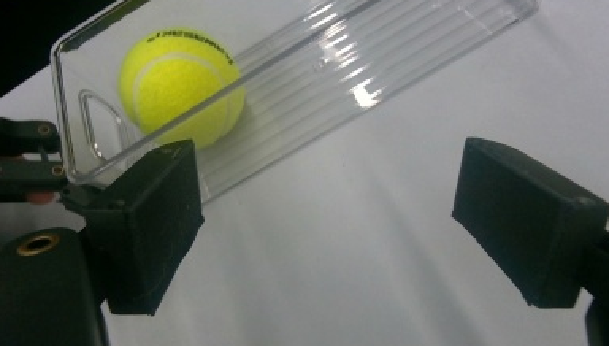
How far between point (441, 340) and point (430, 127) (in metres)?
0.106

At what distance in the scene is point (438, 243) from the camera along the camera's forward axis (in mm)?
167

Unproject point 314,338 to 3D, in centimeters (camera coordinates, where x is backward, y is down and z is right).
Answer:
(-16.6, 7.9, 0.5)

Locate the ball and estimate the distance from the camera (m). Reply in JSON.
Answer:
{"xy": [181, 84], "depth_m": 0.173}

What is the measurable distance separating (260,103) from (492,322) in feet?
0.571

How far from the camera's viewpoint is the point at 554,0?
19.8 centimetres

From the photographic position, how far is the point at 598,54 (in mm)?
179

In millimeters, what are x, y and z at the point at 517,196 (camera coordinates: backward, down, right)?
(-79, 5, 49)

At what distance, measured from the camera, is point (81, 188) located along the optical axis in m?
0.167

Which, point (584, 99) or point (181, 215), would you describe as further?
point (584, 99)

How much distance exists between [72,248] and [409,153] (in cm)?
16.1

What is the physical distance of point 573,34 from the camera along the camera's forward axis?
0.187 m

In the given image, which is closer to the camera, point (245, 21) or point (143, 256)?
point (143, 256)

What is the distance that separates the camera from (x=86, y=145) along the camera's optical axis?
0.173 m

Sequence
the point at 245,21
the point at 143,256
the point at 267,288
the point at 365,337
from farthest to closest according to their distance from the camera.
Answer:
the point at 245,21 > the point at 267,288 > the point at 365,337 > the point at 143,256

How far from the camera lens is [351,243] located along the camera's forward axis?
179 mm

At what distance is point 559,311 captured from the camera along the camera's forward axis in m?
0.144

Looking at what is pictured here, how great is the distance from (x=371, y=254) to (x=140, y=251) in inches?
4.96
